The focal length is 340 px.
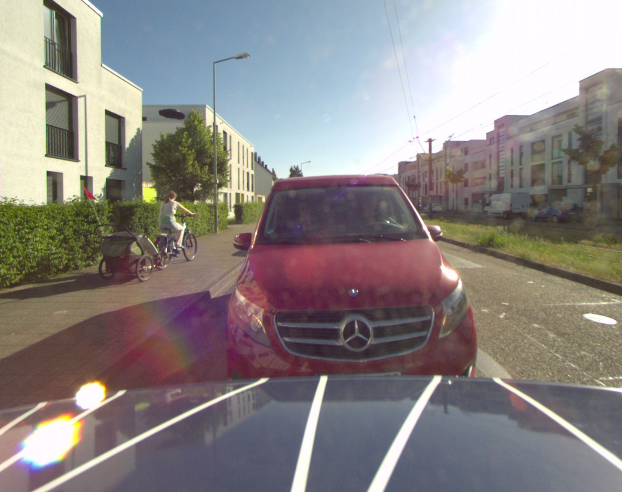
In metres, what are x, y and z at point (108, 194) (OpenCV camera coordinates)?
(-8.58, -2.23, 14.55)

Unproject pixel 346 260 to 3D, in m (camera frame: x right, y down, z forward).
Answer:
(0.31, 0.11, 2.88)

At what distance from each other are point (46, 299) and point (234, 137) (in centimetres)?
3019

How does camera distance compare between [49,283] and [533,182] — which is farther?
[533,182]

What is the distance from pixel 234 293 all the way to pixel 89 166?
13257 mm

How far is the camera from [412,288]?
245cm

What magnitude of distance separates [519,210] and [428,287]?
108ft

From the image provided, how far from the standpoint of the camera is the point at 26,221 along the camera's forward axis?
611 centimetres

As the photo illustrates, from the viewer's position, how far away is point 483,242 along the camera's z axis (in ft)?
32.5

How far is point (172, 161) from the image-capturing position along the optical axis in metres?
16.1

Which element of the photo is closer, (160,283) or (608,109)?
(160,283)

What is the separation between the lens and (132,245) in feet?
20.6

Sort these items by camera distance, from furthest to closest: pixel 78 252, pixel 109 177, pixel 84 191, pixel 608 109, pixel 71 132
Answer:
pixel 608 109
pixel 109 177
pixel 84 191
pixel 71 132
pixel 78 252

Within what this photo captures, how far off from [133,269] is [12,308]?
5.46ft

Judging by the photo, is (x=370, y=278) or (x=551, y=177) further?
(x=551, y=177)

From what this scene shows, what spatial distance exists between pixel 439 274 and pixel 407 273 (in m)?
0.26

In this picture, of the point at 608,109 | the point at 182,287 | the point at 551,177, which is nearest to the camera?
the point at 182,287

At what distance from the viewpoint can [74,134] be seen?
39.9 ft

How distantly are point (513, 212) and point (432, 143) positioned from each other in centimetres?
991

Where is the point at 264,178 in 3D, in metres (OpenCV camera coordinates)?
(-8.45, -12.58, 61.43)

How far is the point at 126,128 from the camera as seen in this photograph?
596 inches

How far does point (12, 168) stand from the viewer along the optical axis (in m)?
9.84

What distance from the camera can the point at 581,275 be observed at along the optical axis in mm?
6219
